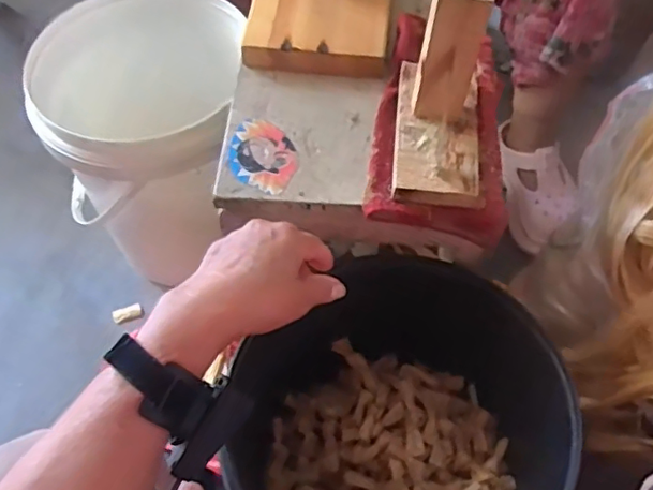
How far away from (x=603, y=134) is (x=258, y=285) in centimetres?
35.8

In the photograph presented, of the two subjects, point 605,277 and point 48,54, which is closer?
point 605,277

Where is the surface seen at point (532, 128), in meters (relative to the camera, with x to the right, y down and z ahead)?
(0.312, -0.177, 0.971)

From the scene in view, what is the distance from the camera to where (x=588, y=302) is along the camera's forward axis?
65.5 centimetres

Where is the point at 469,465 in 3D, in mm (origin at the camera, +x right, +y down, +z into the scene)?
(150, 233, 655)

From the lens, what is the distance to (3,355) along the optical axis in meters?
0.997

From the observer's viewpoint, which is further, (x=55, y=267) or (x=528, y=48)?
(x=55, y=267)

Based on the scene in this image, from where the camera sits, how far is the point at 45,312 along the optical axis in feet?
3.326

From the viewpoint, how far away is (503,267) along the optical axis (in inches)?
40.17

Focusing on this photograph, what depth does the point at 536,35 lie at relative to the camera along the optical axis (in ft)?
2.831

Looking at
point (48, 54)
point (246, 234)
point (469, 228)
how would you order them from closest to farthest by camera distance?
1. point (246, 234)
2. point (469, 228)
3. point (48, 54)

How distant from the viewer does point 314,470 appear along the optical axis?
0.679 meters

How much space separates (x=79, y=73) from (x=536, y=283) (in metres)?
0.691

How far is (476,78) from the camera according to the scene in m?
0.599

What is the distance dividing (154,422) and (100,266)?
0.754m

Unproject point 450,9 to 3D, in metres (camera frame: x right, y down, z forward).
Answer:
(0.093, -0.176, 0.481)

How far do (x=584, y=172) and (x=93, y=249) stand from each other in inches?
31.61

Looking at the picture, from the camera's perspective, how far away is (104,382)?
1.214ft

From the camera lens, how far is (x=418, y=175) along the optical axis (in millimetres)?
530

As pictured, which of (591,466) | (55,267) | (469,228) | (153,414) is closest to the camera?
(153,414)

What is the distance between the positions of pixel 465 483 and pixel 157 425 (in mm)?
396

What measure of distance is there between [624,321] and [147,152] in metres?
0.528

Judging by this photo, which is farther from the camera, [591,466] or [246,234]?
[591,466]
